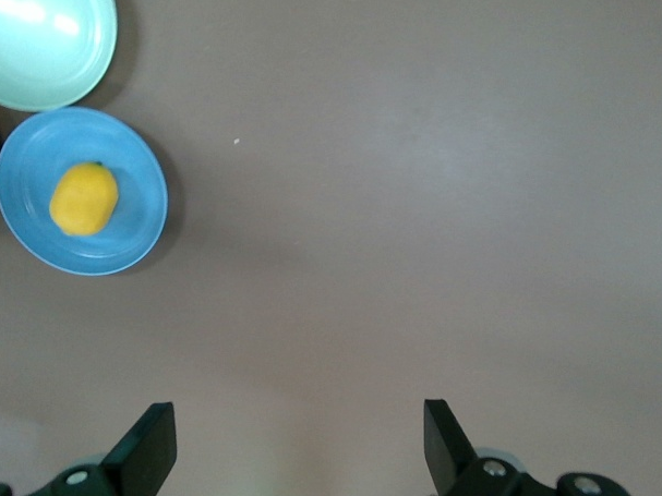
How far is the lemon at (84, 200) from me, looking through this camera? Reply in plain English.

46.3cm.

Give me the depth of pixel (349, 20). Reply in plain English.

I'd estimate 48.2cm.

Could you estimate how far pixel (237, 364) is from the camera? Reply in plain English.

The camera is 58.3cm from pixel (237, 364).

